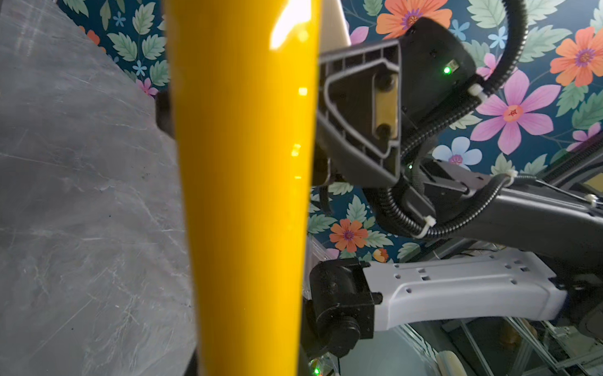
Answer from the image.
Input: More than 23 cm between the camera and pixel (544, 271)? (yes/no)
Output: yes
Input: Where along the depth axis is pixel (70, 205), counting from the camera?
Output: 27.3 cm
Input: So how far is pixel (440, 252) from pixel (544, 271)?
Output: 33.9 cm
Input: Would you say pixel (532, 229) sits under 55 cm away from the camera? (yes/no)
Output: yes
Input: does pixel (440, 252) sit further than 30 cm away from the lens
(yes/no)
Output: yes
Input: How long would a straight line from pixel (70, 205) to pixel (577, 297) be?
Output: 54.2 cm
